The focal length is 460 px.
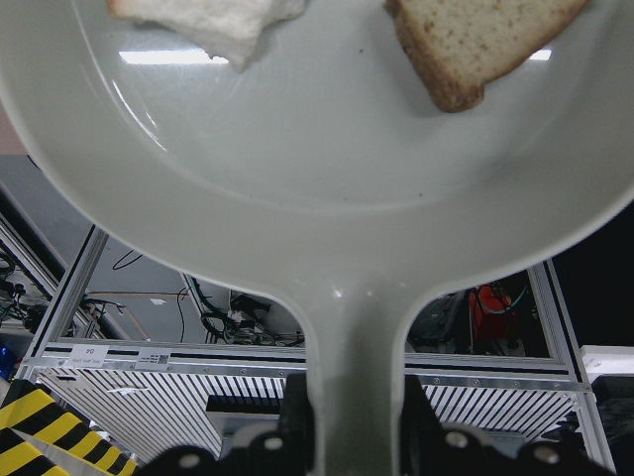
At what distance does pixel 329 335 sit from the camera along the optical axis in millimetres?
136

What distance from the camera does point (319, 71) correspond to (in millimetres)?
182

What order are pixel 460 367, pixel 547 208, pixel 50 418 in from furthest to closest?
pixel 50 418 > pixel 460 367 > pixel 547 208

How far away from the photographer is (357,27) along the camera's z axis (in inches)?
6.93

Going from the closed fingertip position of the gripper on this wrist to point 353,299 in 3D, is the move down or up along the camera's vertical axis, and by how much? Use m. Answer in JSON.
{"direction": "up", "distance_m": 0.038}

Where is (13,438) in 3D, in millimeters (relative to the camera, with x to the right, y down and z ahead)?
(-612, 402, 915)

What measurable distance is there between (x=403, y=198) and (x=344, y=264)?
0.049 m

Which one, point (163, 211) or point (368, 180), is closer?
point (163, 211)

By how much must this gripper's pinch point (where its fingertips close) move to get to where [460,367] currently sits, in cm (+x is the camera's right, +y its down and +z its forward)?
(27.9, 20.9, 79.0)

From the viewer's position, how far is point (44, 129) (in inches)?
5.49

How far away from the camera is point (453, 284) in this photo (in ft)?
0.456

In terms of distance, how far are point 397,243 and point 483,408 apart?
97.7cm

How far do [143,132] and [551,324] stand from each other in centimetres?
103.6

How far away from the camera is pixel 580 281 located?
3.533 ft

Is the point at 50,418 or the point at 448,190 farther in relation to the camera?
the point at 50,418

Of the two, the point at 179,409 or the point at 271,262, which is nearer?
the point at 271,262

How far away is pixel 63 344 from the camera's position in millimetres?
1005

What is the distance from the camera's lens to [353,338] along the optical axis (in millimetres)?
137

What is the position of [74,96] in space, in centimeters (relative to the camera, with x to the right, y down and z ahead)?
(-8.4, -4.9, 15.8)

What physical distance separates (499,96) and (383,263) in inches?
3.32

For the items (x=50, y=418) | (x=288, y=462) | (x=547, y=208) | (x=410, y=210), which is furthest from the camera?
(x=50, y=418)

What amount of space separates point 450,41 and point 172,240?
0.119m

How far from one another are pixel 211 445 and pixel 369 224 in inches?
54.65

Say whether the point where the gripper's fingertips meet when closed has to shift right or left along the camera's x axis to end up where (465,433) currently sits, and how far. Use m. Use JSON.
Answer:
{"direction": "right", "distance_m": 0.025}

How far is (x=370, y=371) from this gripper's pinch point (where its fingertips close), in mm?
33

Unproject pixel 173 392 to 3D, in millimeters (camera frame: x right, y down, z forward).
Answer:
(-327, 347, 1038)

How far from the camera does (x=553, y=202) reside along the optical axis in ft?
0.499
